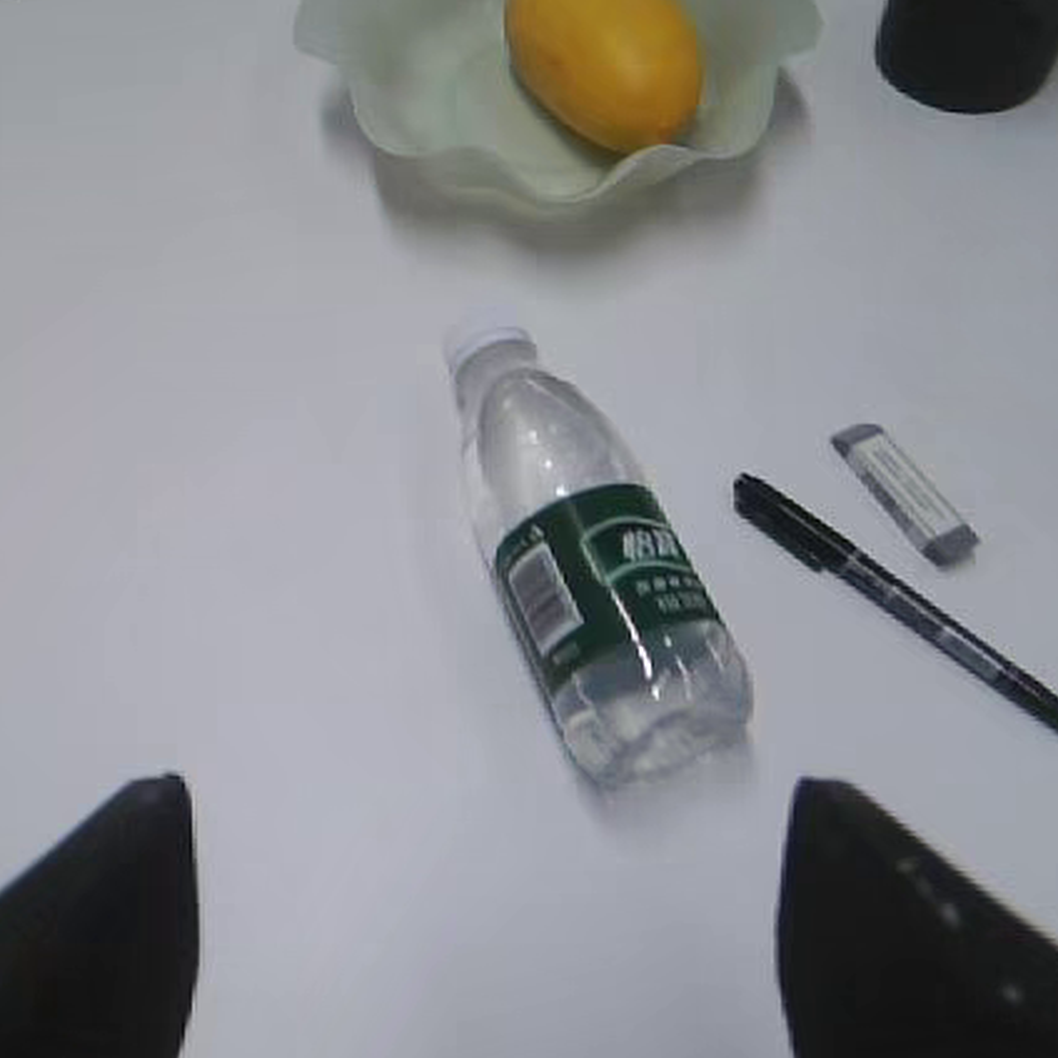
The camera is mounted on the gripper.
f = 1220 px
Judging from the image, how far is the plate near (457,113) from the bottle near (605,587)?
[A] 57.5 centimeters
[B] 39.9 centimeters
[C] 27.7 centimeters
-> [C] 27.7 centimeters
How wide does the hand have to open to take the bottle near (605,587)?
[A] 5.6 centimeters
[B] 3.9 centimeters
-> [A] 5.6 centimeters
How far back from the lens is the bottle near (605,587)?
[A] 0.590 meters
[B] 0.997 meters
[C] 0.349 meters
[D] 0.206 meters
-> [C] 0.349 meters
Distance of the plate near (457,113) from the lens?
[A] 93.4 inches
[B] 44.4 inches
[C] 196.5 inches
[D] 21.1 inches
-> [D] 21.1 inches
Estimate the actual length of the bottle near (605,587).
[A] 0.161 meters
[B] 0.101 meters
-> [A] 0.161 meters
